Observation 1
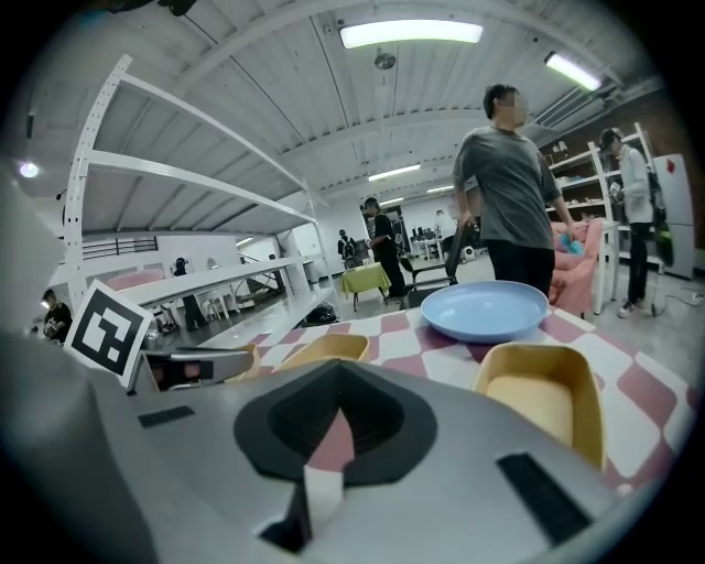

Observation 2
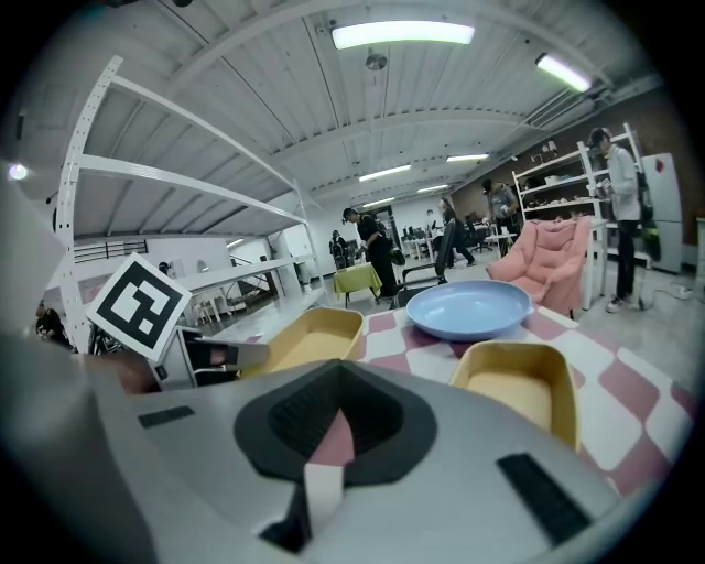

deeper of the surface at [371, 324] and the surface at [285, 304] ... the surface at [285, 304]
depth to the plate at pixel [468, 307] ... 0.3 metres
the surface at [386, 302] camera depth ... 2.6 metres
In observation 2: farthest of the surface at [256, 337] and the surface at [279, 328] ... the surface at [279, 328]
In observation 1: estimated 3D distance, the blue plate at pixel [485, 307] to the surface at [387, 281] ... 2.2 metres
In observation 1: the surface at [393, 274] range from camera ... 2.5 metres
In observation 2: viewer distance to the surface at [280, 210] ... 1.3 metres
